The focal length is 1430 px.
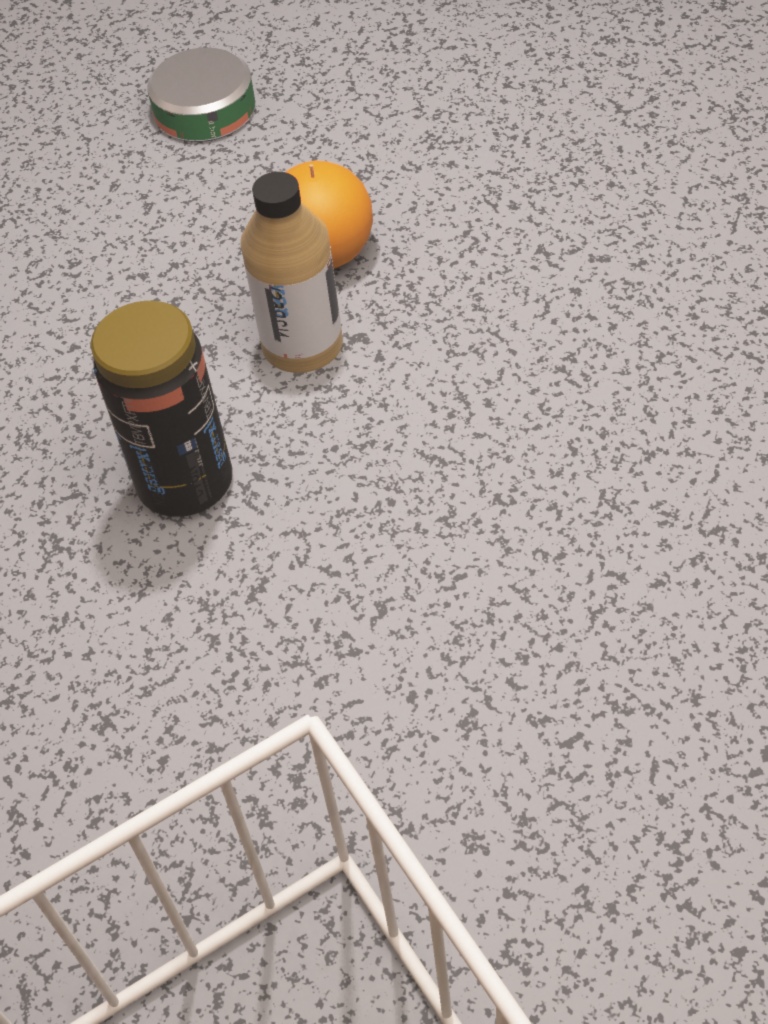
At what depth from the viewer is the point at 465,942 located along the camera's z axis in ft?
1.915

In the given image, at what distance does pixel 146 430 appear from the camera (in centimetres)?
85.9

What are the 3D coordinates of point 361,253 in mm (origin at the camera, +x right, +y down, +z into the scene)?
(-17, -194, 1072)

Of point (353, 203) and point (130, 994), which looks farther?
point (353, 203)

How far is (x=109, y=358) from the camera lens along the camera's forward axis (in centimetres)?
83.0

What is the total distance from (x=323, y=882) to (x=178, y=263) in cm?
51.0

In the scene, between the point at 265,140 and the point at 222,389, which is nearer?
the point at 222,389

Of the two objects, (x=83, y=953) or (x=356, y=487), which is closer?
(x=83, y=953)

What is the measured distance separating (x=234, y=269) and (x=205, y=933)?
0.510 metres

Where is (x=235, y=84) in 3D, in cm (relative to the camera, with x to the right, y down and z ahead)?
(-12.0, -34.5, 114.9)

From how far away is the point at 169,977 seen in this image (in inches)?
29.51

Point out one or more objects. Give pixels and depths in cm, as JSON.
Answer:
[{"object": "jar", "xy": [162, 407], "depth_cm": 84.4}, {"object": "bottle", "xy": [291, 277], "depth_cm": 93.1}]

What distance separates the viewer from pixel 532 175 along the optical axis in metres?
1.110

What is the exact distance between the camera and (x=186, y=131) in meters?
1.152

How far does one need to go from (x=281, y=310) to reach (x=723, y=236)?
1.122ft

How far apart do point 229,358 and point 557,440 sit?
24.4 cm

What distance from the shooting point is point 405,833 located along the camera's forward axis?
79.4cm

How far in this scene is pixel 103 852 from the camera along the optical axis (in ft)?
2.039
